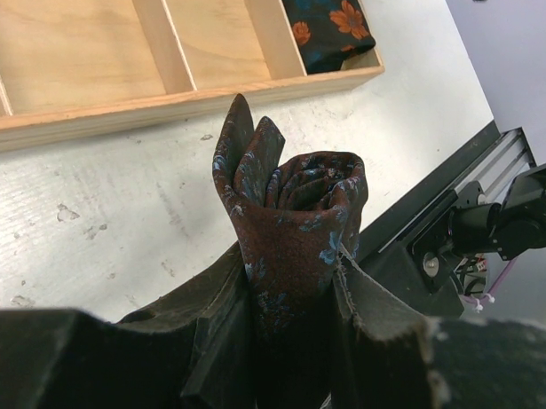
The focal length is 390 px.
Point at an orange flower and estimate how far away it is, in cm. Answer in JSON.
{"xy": [348, 18], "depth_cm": 36.9}
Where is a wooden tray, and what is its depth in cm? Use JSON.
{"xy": [68, 60], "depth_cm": 27.2}
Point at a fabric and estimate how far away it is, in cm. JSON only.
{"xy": [322, 5], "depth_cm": 36.1}
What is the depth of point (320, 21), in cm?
36.0
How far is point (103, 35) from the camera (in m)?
0.288
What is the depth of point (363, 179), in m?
0.131
